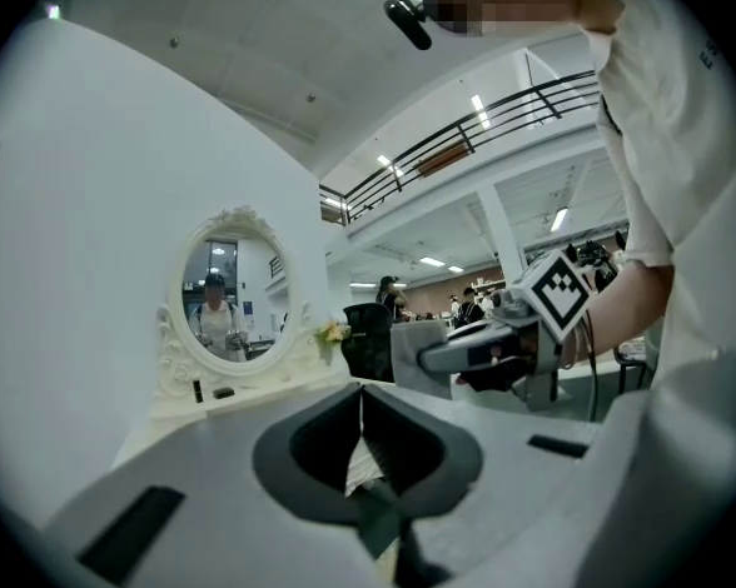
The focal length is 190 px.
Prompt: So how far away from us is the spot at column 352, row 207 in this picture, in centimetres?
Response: 369.1 cm

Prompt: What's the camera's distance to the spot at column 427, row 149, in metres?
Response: 2.655 m

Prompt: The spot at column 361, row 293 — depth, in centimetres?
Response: 491.0 cm

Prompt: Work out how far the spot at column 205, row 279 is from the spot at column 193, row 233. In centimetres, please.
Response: 18.8 cm

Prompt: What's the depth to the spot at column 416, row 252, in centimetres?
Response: 468.0 cm

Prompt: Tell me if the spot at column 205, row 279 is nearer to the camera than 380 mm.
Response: no

